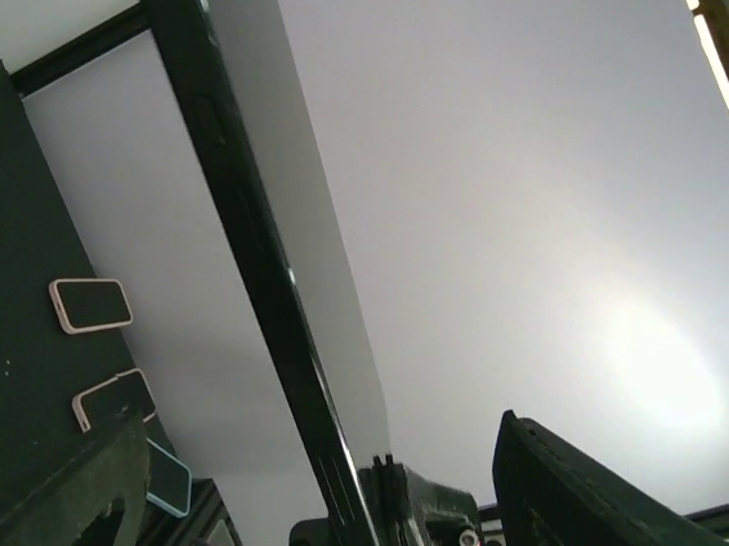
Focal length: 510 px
[request] The phone at column 242, row 225: lateral and vertical shift needed to align the TCP? [centimetres]
[reply] 1.1 centimetres left and 4.6 centimetres up.
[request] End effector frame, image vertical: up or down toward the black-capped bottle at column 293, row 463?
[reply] Not in this picture.
